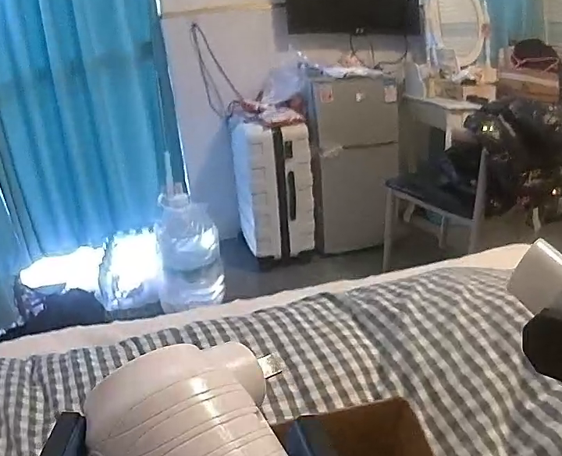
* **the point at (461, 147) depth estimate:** 1.73 m
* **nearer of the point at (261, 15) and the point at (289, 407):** the point at (289, 407)
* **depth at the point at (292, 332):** 0.59 m
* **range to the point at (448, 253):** 2.18 m
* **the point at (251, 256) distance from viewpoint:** 2.23 m
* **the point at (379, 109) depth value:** 2.06 m
